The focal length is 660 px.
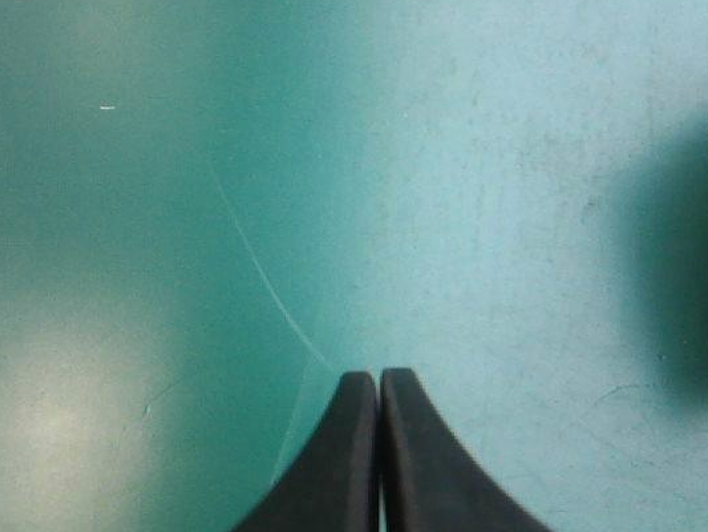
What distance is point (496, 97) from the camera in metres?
0.333

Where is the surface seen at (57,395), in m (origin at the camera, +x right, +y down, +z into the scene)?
(-0.130, 0.057, 0.297)

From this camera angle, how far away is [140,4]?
326mm

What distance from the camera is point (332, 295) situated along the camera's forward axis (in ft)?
1.030

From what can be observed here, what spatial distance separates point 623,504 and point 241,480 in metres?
0.178

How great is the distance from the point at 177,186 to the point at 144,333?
0.070 meters

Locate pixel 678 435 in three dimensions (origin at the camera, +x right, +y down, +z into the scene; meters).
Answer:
(0.156, 0.081, 0.318)

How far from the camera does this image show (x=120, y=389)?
0.984ft

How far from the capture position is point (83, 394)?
0.298m

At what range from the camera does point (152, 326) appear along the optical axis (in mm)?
305

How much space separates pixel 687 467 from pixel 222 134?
27.6 centimetres

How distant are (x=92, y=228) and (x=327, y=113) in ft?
0.406

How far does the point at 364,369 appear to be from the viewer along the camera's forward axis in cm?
31.0

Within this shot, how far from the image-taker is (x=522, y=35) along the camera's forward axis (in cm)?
34.0

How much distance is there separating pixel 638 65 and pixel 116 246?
0.279m

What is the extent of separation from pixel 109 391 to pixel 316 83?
17.6 cm

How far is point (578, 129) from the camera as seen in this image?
1.099 ft

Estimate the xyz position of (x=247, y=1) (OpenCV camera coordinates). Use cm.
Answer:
(-5.4, -13.4, 33.2)
